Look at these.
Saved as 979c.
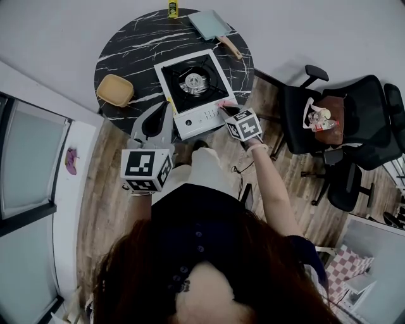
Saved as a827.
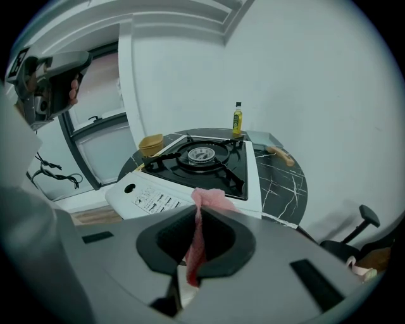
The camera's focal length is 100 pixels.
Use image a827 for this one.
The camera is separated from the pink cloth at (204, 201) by 11.0 centimetres.
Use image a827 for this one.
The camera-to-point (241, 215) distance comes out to 8.0 centimetres.
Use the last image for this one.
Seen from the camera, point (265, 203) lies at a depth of 19.5 centimetres.
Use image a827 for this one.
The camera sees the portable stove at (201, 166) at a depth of 18.5 centimetres.
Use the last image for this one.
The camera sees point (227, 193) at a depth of 13.5 centimetres.
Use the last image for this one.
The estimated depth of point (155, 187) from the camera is 15.1 centimetres.
